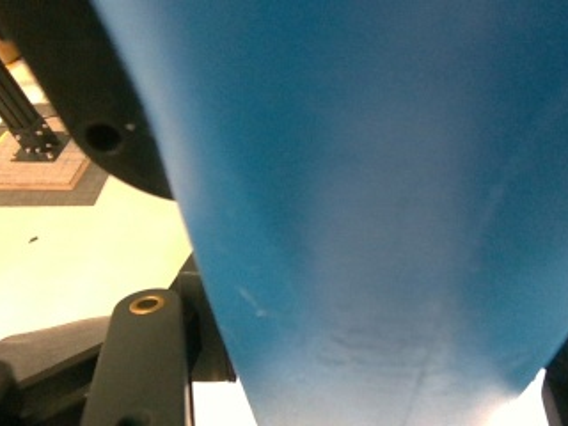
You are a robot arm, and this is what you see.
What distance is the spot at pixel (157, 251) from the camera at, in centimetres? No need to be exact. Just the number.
110
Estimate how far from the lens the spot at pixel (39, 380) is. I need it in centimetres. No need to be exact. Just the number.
7
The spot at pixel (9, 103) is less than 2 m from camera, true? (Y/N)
Y
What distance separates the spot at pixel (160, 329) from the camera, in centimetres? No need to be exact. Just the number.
7
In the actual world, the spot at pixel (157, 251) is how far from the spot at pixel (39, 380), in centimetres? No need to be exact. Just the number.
108
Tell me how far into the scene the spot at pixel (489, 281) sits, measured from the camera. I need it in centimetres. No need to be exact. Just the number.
5
